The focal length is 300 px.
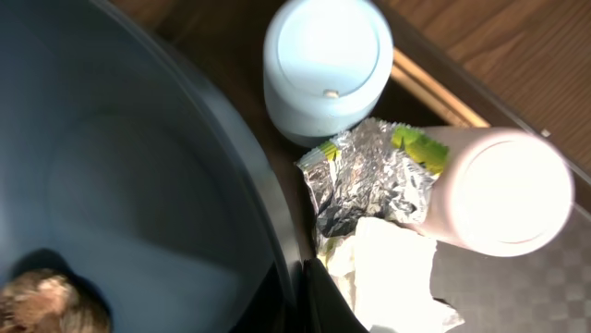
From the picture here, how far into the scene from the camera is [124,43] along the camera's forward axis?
0.329ft

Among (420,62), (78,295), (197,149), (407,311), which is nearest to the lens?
(197,149)

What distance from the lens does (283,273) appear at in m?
0.072

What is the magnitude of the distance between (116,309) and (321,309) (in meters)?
0.128

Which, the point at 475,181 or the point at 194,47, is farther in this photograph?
the point at 194,47

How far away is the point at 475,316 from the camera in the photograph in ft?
0.699

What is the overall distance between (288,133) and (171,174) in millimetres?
81

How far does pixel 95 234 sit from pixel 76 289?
1.23 inches

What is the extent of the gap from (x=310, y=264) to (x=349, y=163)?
0.085 metres

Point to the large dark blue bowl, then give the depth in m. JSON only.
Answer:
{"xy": [139, 186], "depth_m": 0.129}

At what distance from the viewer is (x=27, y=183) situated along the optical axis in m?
0.136

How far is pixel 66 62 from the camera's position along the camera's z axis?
0.359ft

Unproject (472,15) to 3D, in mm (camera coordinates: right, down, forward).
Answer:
(124, -108, 212)

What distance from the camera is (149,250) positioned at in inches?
5.25

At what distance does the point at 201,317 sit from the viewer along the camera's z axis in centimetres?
12.7

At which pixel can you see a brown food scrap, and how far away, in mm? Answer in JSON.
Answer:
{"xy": [42, 301], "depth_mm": 138}

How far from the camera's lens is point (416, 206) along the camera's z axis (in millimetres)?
148

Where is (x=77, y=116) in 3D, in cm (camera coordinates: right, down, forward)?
(-9.1, -2.1, 12.3)

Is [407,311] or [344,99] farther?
[407,311]
